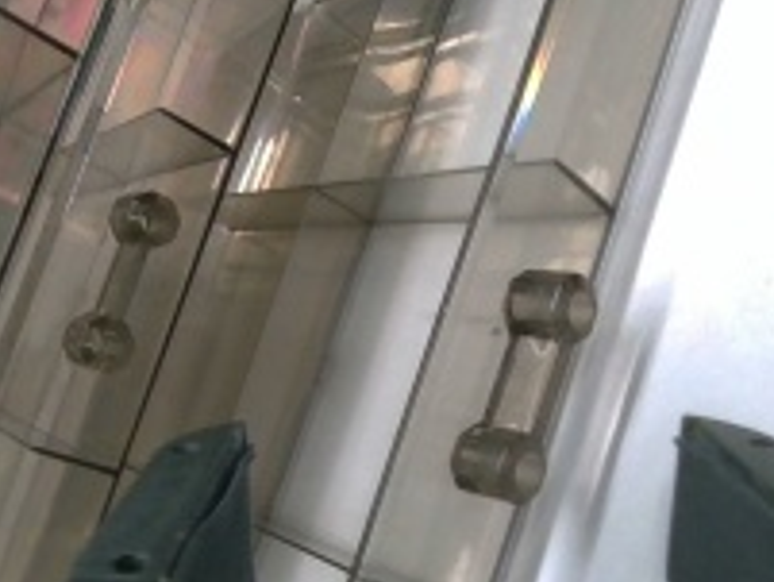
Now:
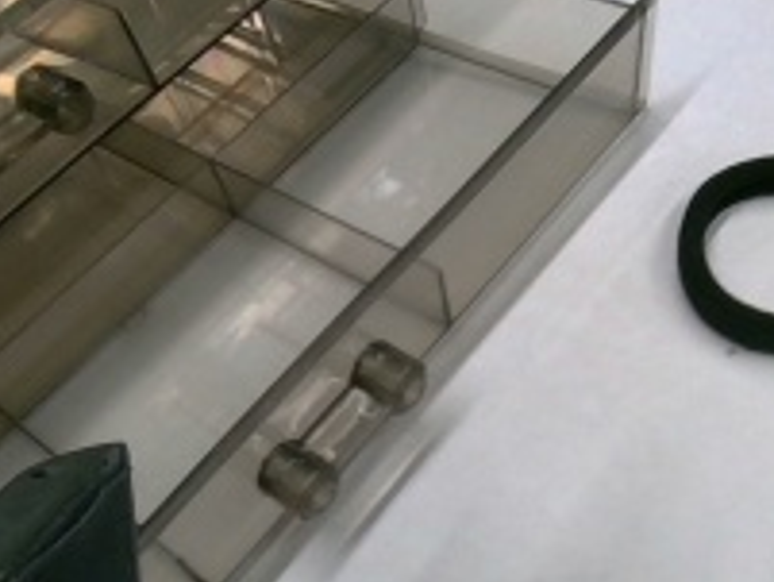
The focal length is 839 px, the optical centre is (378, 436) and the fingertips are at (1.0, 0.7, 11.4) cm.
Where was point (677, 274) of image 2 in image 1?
out of view
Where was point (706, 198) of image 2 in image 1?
out of view
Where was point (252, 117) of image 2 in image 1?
[336, 116]
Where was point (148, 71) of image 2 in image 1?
[220, 145]
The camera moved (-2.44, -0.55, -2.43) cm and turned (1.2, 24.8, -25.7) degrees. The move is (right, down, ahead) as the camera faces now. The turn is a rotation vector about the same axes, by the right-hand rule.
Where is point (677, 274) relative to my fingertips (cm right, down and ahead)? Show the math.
In image 1: out of view, so can't triangulate
Estimated depth ≈ 17.1 cm
Right of the camera = (x − centre x) × depth / focal length = (677 − 378) × 17.1 / 839 = 6.1 cm
Down from the camera = (y − centre y) × depth / focal length = (274 − 436) × 17.1 / 839 = -3.3 cm
Offset = (right, down, depth) − fingertips = (6.1, -3.3, 17.1) − (1.0, 0.7, 11.4) = (5.1, -4.0, 5.7) cm
Would closing now pinch that exact spot? no
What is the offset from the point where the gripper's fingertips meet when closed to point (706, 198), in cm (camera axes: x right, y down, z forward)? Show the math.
In image 1: out of view, so can't triangulate
Estimated depth ≈ 17.1 cm
Right of the camera = (x − centre x) × depth / focal length = (706 − 378) × 17.1 / 839 = 6.7 cm
Down from the camera = (y − centre y) × depth / focal length = (198 − 436) × 17.1 / 839 = -4.9 cm
Offset = (right, down, depth) − fingertips = (6.7, -4.9, 17.1) − (1.0, 0.7, 11.4) = (5.7, -5.6, 5.7) cm
Would closing now pinch that exact spot? no
